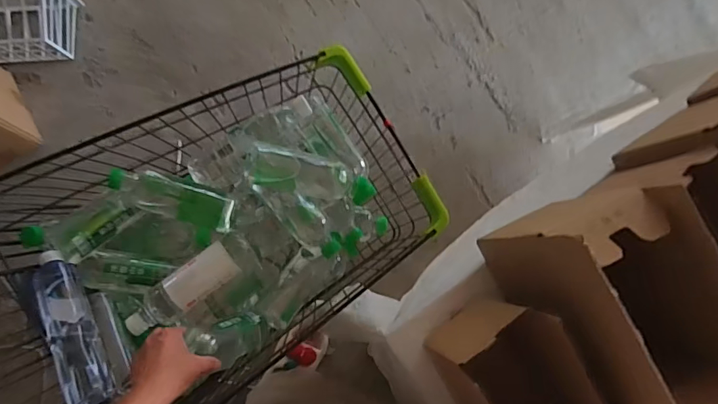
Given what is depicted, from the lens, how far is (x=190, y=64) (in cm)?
144.8

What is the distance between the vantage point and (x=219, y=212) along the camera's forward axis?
78.1cm

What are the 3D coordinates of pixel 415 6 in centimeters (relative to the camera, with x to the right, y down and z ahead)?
(15.9, -58.7, 158.0)

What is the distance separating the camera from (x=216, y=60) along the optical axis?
4.847 ft

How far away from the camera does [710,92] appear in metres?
0.772

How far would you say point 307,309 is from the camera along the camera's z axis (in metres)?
0.797

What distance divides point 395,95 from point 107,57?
0.857 m

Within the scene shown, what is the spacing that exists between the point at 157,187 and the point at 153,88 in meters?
0.775

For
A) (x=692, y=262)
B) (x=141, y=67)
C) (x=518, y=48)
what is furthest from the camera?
(x=518, y=48)

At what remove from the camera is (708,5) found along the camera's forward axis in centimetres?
178.2

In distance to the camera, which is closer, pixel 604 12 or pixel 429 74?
pixel 429 74

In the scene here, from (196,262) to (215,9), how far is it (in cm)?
104.1

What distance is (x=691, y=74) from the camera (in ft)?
3.567

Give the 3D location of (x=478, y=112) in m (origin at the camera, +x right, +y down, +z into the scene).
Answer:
(0.353, -0.267, 1.576)

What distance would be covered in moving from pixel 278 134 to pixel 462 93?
90.2 centimetres

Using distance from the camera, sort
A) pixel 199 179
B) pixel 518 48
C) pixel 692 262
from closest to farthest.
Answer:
pixel 692 262, pixel 199 179, pixel 518 48

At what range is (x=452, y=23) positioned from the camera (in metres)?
1.600

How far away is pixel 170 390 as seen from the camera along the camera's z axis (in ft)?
1.660

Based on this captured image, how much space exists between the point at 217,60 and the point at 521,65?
0.933 metres

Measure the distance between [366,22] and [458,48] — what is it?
294 millimetres

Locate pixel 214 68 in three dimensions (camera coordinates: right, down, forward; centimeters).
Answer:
(-44.4, -40.0, 146.8)

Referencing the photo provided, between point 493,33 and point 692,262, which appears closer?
point 692,262

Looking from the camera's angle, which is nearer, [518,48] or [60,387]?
[60,387]
